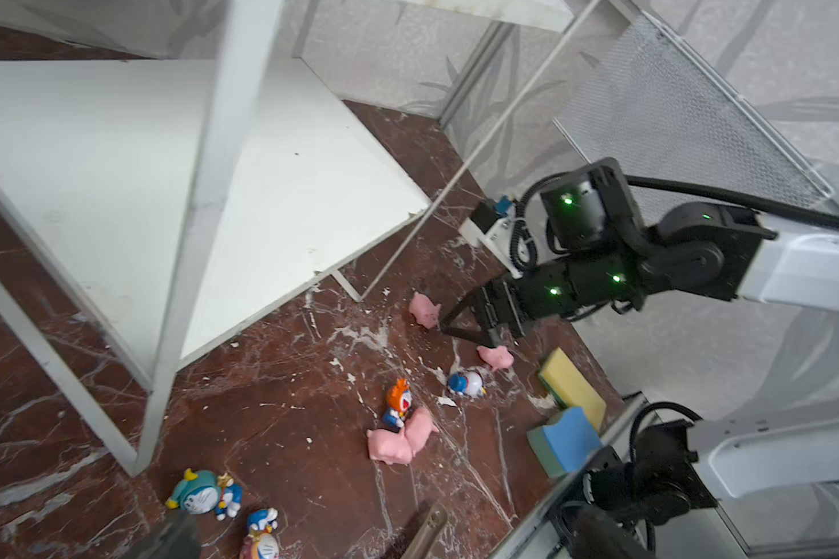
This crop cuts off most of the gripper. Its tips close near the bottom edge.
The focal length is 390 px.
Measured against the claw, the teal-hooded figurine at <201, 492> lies left.
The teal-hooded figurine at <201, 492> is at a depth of 283 mm.
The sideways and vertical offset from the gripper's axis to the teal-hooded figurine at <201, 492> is 134 mm to the left and 151 mm down.
